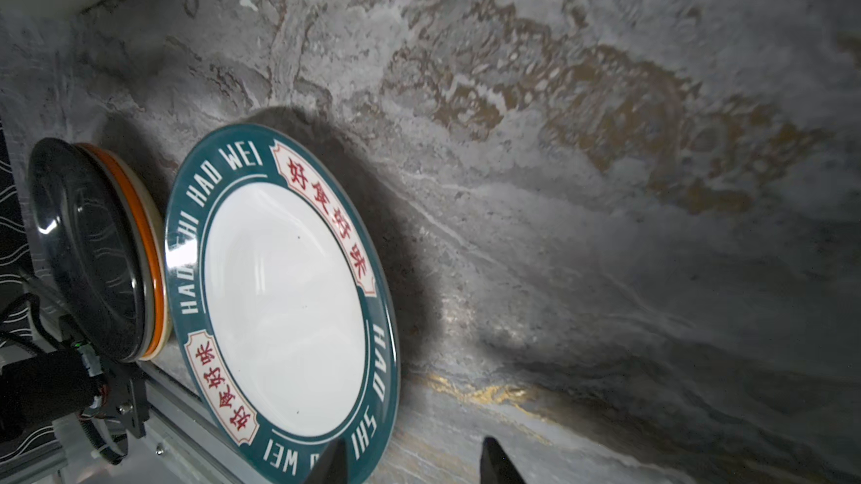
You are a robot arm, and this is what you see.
Input: Q: fingertip offset to the orange plate seen at (101, 154) in gripper frame? In cm, please. Return JSON. Positive means right and up and forward.
Output: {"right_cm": -20.6, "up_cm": 5.3, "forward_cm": 16.9}
Input: Is the black plate seen at (84, 233) less than 60 centimeters away from the gripper tips or not? Return JSON.
Output: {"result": true}
